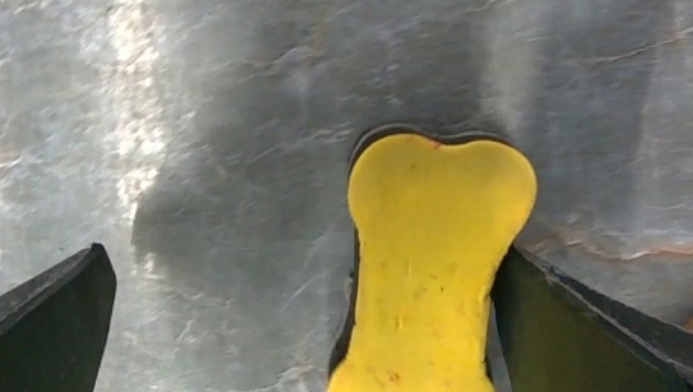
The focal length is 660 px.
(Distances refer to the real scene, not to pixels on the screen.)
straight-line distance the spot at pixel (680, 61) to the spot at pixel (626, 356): 0.08 m.
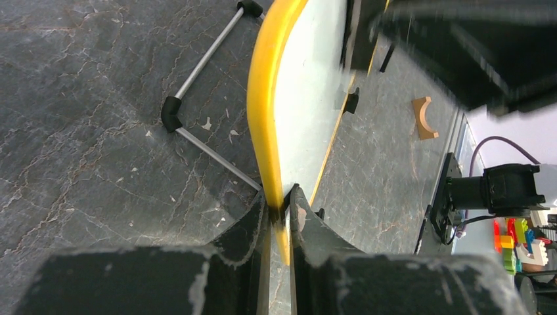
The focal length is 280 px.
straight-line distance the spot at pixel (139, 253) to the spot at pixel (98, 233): 0.16 m.
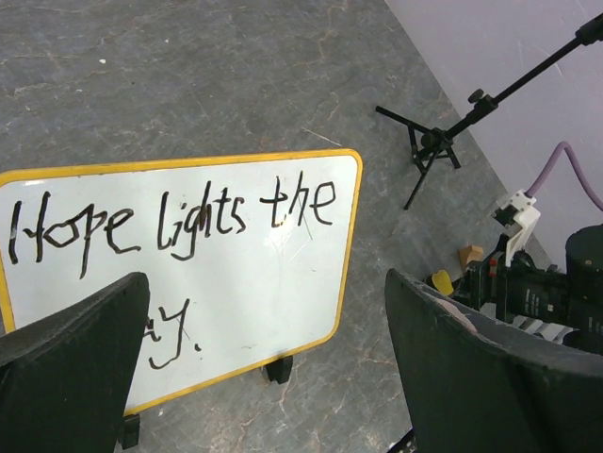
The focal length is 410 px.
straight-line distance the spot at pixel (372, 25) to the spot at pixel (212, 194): 0.65 m.
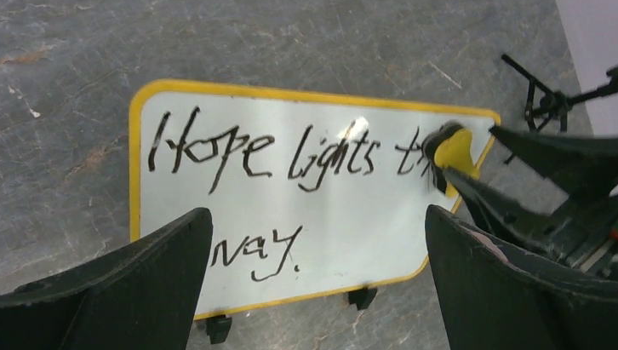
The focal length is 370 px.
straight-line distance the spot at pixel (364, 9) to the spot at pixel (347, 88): 0.12 m.
